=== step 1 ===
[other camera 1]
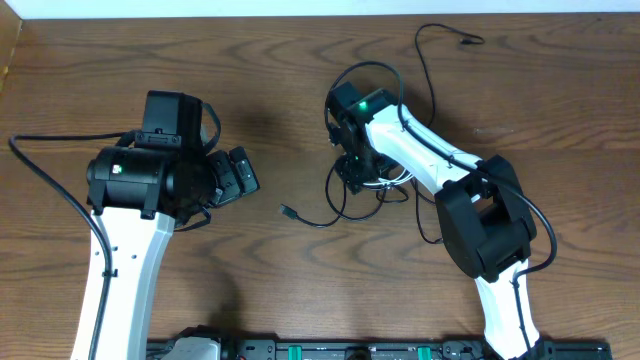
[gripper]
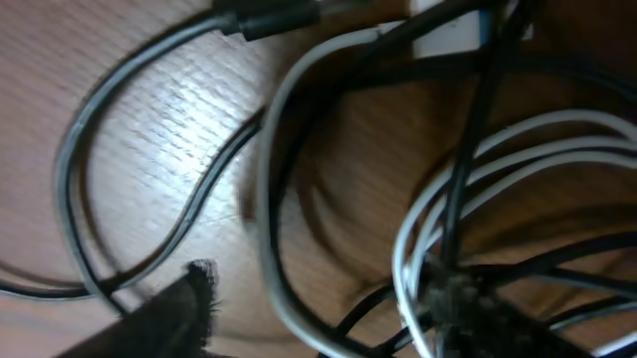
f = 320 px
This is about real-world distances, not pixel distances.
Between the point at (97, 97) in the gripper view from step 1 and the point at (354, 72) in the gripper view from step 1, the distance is 7 centimeters.
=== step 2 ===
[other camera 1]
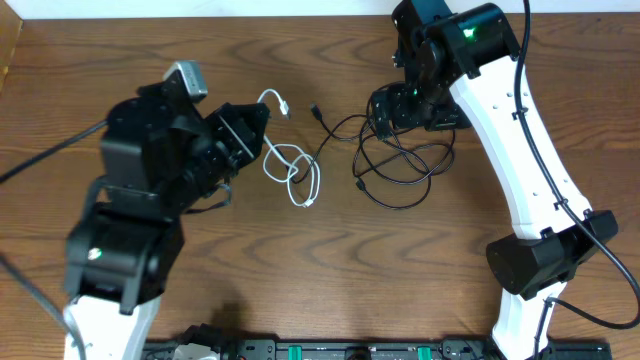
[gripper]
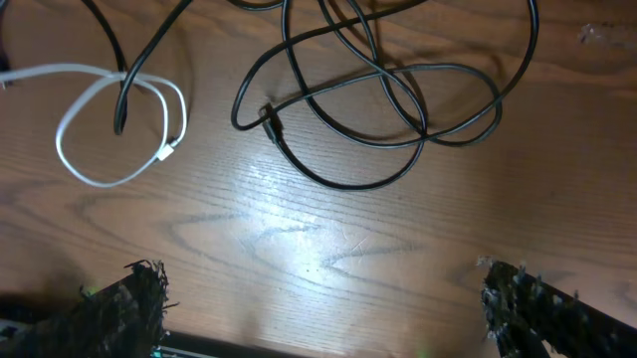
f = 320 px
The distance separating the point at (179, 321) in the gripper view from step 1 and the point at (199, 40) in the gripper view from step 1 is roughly 7 centimeters.
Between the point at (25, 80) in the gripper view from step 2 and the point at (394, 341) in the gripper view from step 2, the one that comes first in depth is the point at (25, 80) in the gripper view from step 2.
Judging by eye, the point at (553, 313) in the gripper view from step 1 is 13 centimeters from the camera.
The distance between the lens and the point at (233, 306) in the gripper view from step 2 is 41 centimeters.
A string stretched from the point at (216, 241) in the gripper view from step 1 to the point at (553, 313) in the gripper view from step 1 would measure 13 centimeters.
